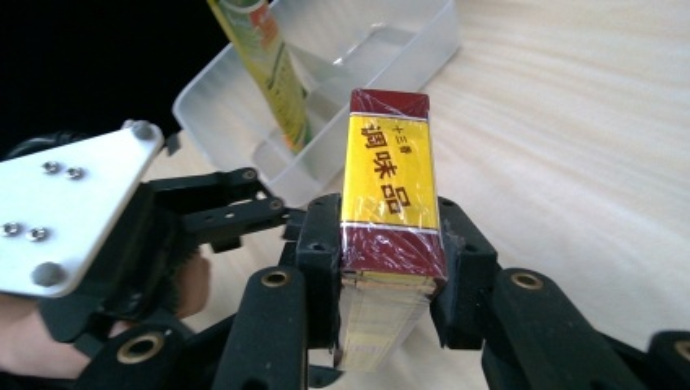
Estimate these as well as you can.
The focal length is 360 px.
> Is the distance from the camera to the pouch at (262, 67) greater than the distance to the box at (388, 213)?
yes
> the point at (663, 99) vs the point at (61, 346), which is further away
Ranking the point at (663, 99) and the point at (61, 346) by depth, the farther comes out as the point at (663, 99).
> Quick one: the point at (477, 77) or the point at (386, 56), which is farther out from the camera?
Between the point at (477, 77) and the point at (386, 56), the one that lies farther from the camera is the point at (386, 56).
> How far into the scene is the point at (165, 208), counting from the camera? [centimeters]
The point at (165, 208) lies at roughly 16.9 centimetres from the camera.
